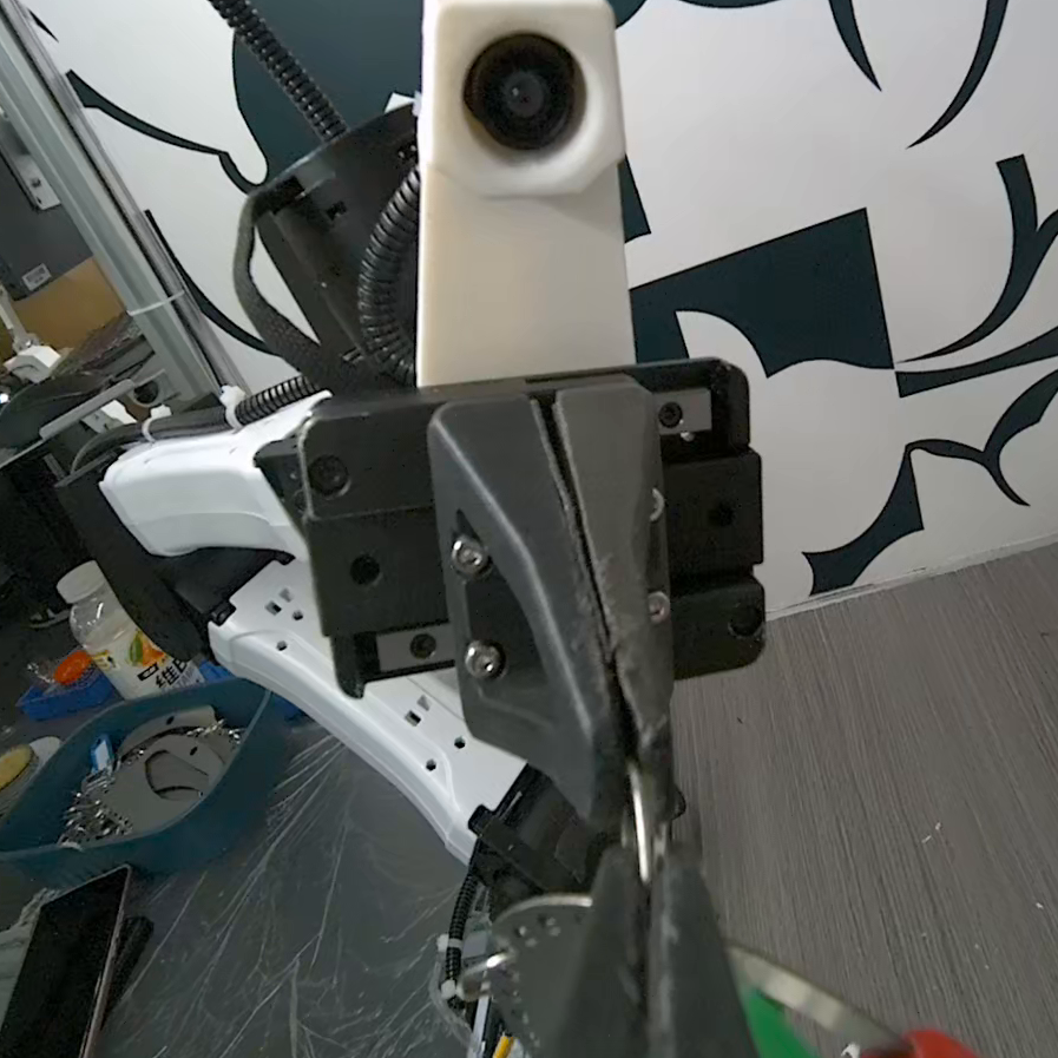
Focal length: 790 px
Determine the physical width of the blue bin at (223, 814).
I'd estimate 25.3cm.

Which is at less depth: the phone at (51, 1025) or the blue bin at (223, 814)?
That would be the phone.

